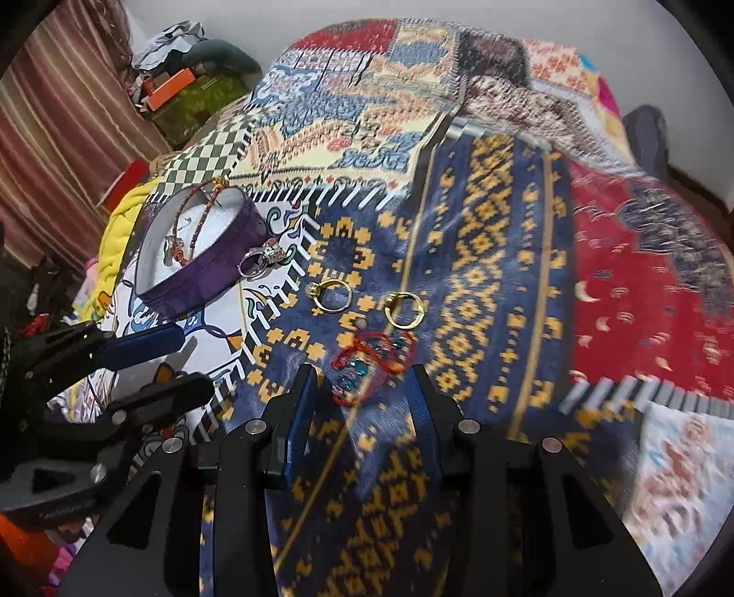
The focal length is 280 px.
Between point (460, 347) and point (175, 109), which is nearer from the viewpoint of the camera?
point (460, 347)

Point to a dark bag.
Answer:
(642, 128)

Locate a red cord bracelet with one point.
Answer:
(371, 362)

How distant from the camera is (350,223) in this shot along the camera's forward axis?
0.15 meters

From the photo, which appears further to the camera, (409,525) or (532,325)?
(532,325)

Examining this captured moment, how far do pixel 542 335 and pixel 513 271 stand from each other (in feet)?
0.12

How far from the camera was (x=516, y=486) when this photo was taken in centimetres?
6.0

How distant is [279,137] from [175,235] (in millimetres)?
117

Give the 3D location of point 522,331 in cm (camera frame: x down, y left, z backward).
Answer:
(1.2, -7.2, -10.9)

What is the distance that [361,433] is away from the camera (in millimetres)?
114

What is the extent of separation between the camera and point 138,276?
0.15 metres

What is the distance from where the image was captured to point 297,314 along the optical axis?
151mm

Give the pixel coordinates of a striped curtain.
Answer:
[55, 115]

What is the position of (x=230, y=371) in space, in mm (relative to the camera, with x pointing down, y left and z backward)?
(37, 69, -139)

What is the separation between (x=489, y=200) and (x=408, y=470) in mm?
136

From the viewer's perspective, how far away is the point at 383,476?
4.09 inches

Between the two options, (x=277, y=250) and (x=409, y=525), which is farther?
(x=277, y=250)

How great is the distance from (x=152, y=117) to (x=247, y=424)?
1.91m

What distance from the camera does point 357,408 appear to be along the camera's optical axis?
0.393 feet

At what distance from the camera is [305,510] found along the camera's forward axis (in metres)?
0.10
